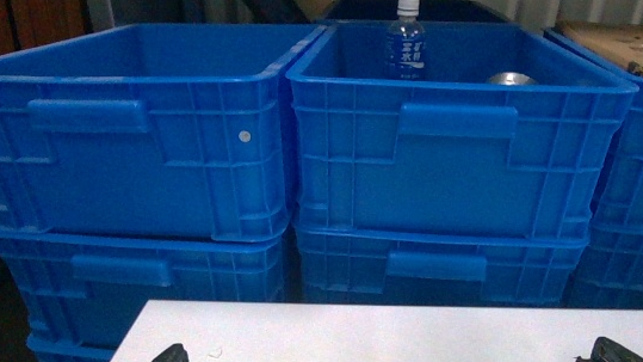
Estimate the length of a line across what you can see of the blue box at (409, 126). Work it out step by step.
True span ≈ 29.0 cm
Edges: (299, 122), (611, 135)
Span in the image = √((611 − 299)² + (135 − 122)²) = 312 px
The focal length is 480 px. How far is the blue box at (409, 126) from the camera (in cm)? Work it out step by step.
Depth = focal length × true span ÷ span in the image = 480 × 29.0 ÷ 312 = 44.6 cm
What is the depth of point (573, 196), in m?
0.48
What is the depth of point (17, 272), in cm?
53.0
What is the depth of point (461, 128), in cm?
42.8
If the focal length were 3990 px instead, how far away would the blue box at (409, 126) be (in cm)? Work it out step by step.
Depth = focal length × true span ÷ span in the image = 3990 × 29.0 ÷ 312 = 370.9 cm
